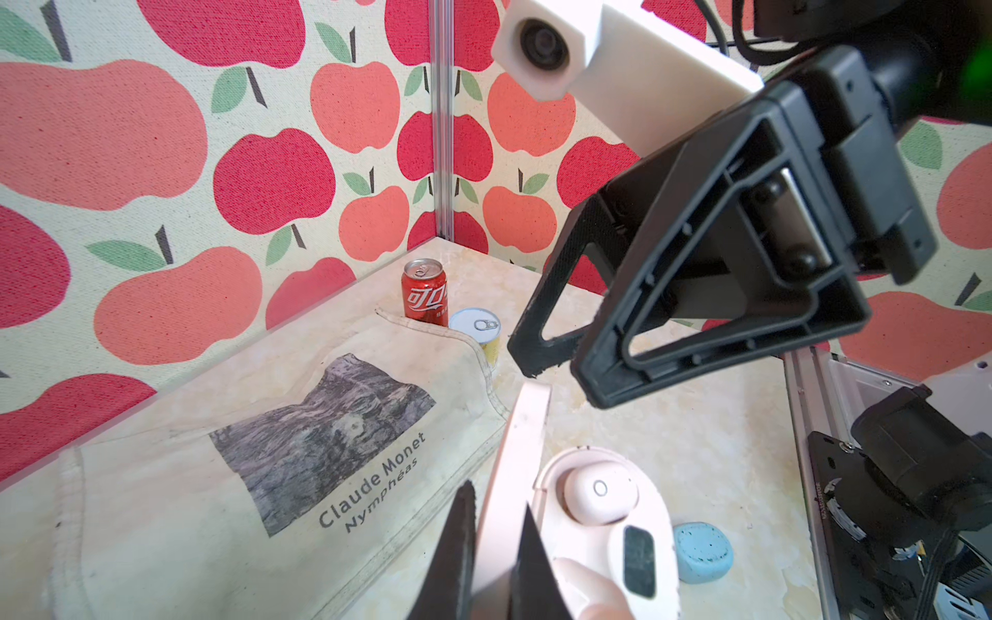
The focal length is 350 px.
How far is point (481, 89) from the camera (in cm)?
70.9
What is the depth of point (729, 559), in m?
0.31
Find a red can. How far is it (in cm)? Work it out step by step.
Pixel: (425, 278)
Edges: (403, 294), (446, 292)
Size in pixels = sqrt((446 - 403)^2 + (294 - 292)^2) = 43 px
Actual size: about 6.0 cm
Depth = focal length * actual size / size in pixels = 350 * 6.0 / 43 = 48.8 cm
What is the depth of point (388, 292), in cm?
65.4
